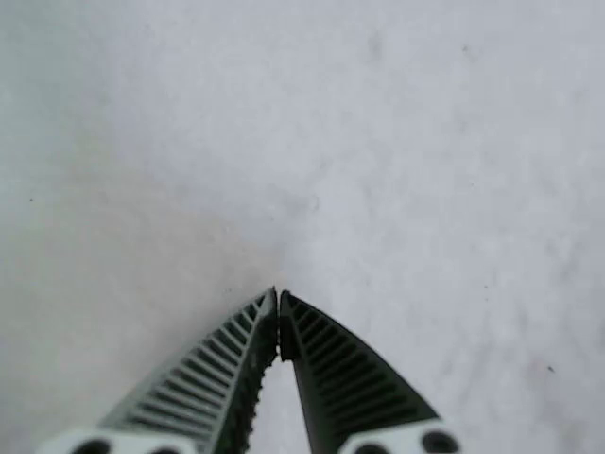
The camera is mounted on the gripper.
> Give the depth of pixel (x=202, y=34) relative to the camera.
Roughly 13.3 cm
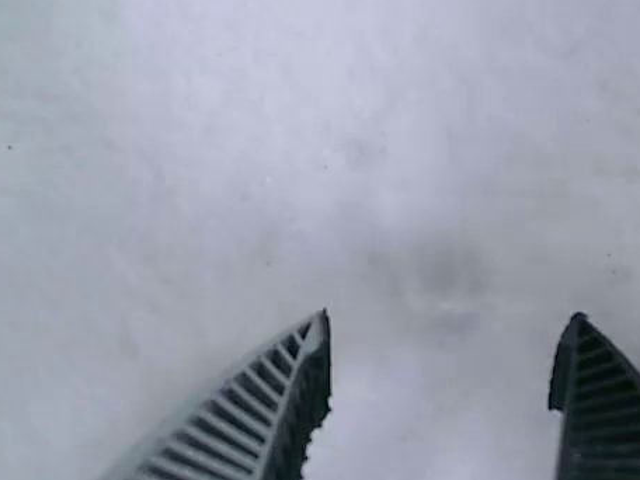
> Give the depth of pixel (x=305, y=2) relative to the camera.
Roughly 16.4 cm
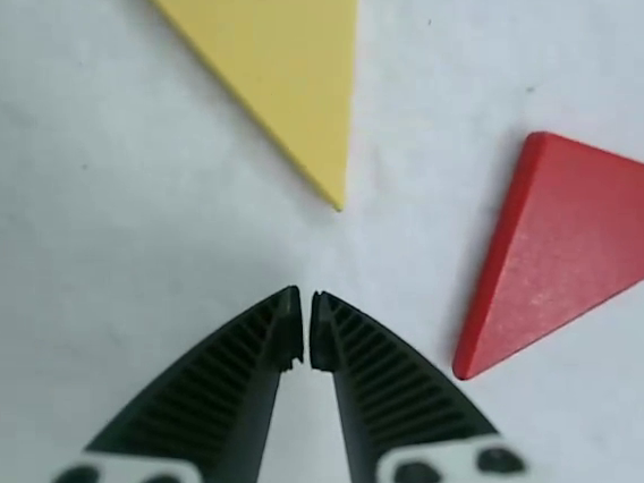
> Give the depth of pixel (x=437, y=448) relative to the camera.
Roughly 8.0 cm
